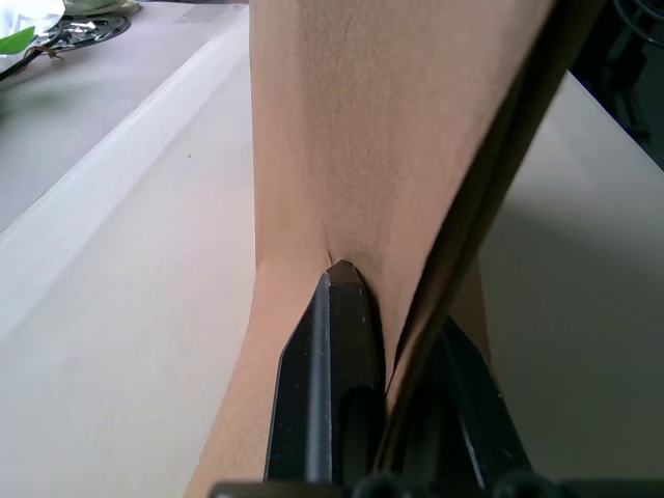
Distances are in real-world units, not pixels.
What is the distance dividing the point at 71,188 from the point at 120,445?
18.5 centimetres

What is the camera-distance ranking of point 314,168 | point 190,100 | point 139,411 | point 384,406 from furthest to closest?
point 190,100
point 139,411
point 314,168
point 384,406

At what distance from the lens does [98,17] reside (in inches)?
20.11

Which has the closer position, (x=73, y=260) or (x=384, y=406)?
(x=384, y=406)

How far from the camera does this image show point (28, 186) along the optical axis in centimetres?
26.9

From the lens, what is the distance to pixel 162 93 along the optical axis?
351 millimetres

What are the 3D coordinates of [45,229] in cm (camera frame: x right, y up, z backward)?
(-16.2, 1.3, -23.0)

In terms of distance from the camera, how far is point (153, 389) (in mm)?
157

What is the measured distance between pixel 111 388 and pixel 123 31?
50.3 cm

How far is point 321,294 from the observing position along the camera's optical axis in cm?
7.3

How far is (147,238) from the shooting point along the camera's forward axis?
219 mm

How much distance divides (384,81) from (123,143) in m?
0.284

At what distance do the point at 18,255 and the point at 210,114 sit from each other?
0.167m

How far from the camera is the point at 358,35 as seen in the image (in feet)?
0.227

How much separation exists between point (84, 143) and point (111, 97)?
81mm

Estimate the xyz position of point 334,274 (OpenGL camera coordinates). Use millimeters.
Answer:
(1, -4, -79)

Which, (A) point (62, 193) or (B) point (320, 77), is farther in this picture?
(A) point (62, 193)

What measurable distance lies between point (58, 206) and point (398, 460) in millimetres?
259

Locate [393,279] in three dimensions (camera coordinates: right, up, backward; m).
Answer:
(0.011, -0.005, -0.071)

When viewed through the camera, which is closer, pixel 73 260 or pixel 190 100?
pixel 73 260

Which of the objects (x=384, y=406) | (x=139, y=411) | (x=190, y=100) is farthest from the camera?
(x=190, y=100)

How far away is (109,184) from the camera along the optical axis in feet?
0.850

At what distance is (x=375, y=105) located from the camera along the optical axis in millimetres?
70
